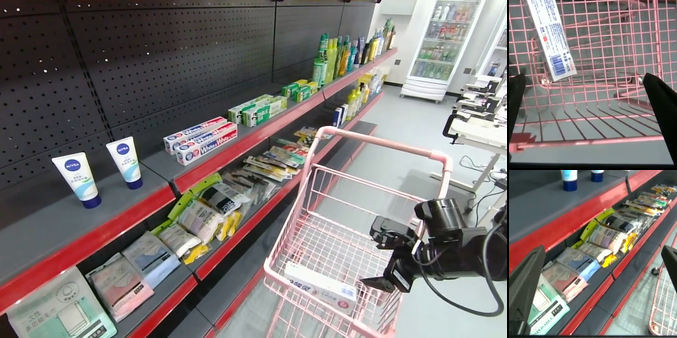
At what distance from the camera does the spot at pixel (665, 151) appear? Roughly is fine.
1.11m
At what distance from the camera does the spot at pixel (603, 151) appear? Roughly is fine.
1.00m
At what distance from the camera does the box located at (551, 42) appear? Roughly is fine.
0.24m
